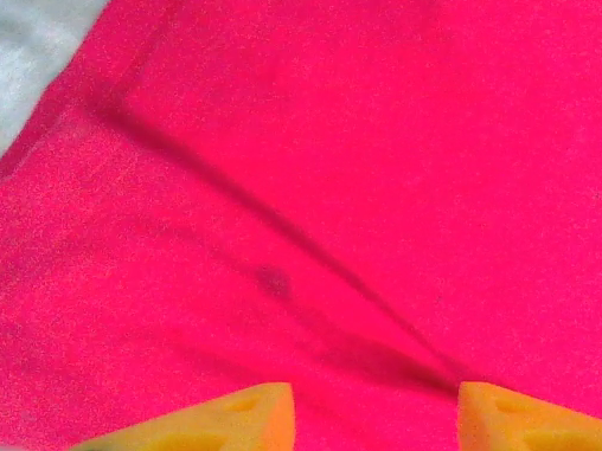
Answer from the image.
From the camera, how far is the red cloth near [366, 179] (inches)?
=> 6.5 inches.
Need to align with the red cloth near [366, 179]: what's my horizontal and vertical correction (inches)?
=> Left 0.1 inches; up 0.7 inches.
